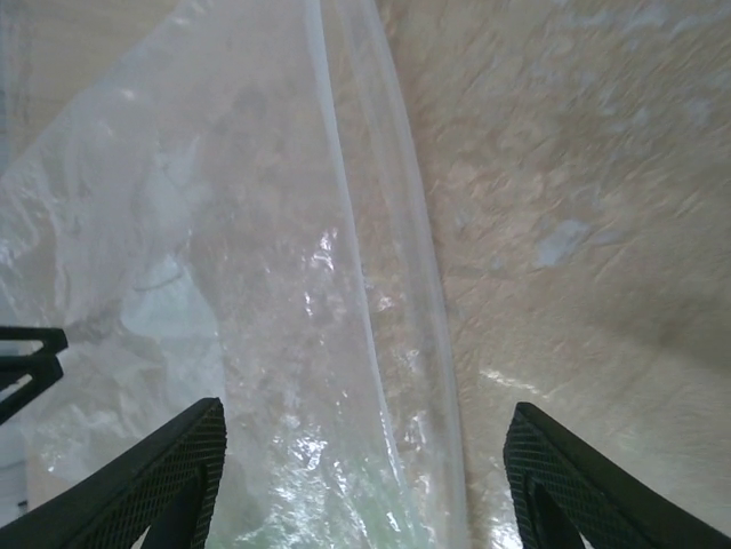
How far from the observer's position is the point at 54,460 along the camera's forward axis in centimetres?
50.3

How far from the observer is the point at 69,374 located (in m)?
0.43

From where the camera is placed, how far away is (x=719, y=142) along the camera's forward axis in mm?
92

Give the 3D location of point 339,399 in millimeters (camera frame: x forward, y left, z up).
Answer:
(176, 9, -50)

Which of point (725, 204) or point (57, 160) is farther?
point (57, 160)

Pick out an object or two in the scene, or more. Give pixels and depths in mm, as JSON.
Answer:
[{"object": "zipper", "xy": [376, 286], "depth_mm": 158}]

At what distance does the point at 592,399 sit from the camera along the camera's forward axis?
0.369 ft

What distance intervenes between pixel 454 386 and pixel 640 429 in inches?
1.99

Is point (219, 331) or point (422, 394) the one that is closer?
point (422, 394)

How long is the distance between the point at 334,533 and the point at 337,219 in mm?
129

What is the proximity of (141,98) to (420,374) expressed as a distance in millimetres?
242

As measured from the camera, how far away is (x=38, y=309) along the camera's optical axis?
19.35 inches

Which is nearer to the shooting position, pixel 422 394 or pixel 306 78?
pixel 422 394

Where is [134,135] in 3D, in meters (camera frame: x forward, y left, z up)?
(0.283, 0.145, 0.086)

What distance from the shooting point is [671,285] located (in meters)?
0.10

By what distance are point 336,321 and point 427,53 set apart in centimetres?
9.8

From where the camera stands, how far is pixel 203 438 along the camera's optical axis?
0.09 meters

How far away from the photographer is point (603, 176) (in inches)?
4.19
